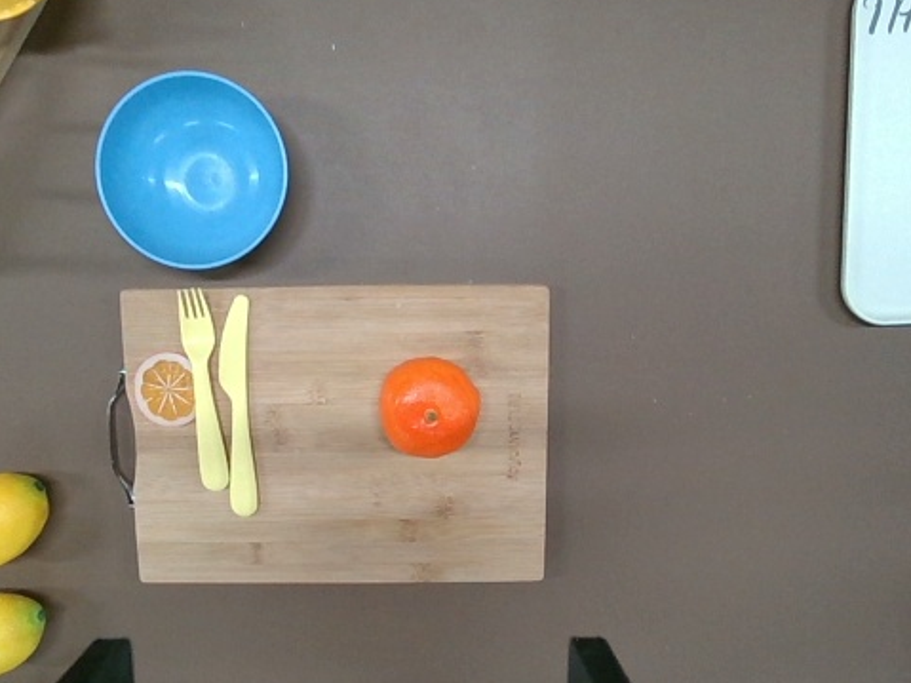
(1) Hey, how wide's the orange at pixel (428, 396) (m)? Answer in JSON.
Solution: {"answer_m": 0.07}
